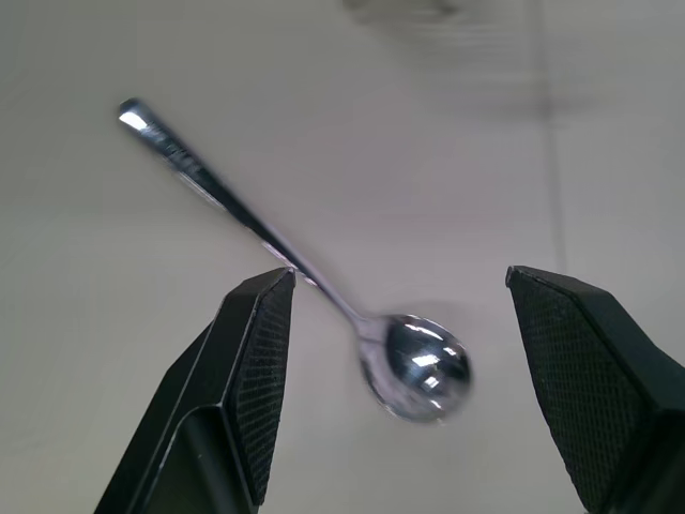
the surface at 585,316 camera depth: 7.1 cm.
the surface at 199,411 camera range: 5.8 cm.
camera range to the surface at 188,432: 5.7 cm.
sensor-to-surface at 615,444 distance: 6.2 cm.
the surface at 289,244 depth from viewpoint: 18.4 cm.
the surface at 203,359 depth from viewpoint: 6.6 cm.
